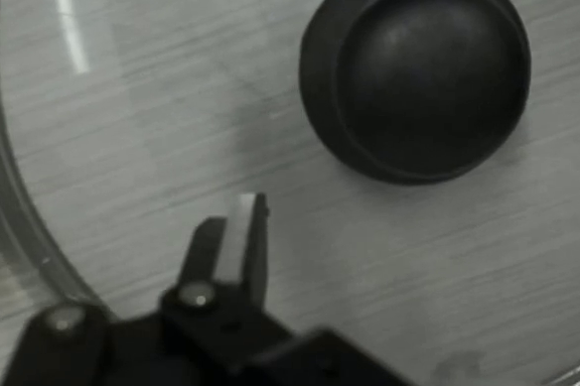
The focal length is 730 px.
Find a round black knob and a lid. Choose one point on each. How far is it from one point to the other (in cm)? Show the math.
Round black knob: at (415, 58), depth ~ 16.6 cm
Lid: at (419, 6), depth ~ 16.4 cm
Difference across the image ~ 1.2 cm
Depth difference = 16.6 - 16.4 = 0.2 cm
Straight-line distance = sqrt(difference across the image**2 + depth difference**2) = sqrt(1.2**2 + 0.2**2) = 1.2 cm
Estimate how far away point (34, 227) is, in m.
0.229
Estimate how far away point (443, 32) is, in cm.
16.5
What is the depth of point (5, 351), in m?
0.237
